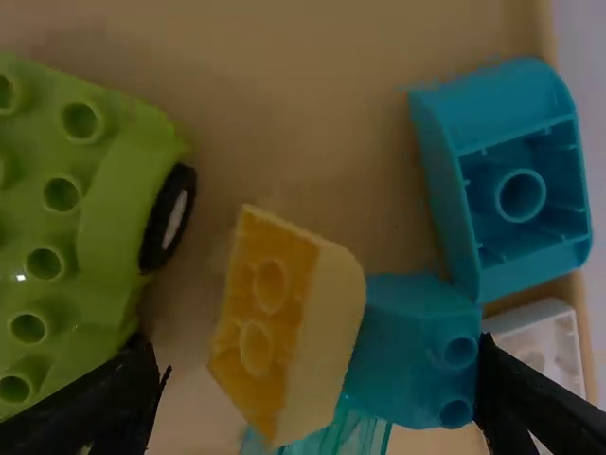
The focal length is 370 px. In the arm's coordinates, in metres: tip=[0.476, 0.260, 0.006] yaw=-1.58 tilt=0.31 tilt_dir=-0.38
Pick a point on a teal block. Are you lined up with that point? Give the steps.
Teal block: at (414, 355)
Going straight down, the gripper lands at: (313, 365)
Offset right in the image ≈ 0.025 m
Offset up in the image ≈ 0.004 m
Image right, in the arm's axes = (cos(yaw), sin(yaw)) = (cos(-1.58), sin(-1.58)) = (-0.009, -1.000)
Image up, in the arm's axes = (-sin(yaw), cos(yaw)) = (1.000, -0.009)
Move = offset right · image right + offset up · image up = 0.025 · (-0.009, -1.000) + 0.004 · (1.000, -0.009) = (0.004, -0.025) m
New position = tip + move = (0.476, 0.260) + (0.004, -0.025) = (0.480, 0.235) m
Distance to move = √(0.004² + (-0.025)²) = 0.025 m
Lined up (within 0.02 m)? 0.025 ≥ 0.02, so no
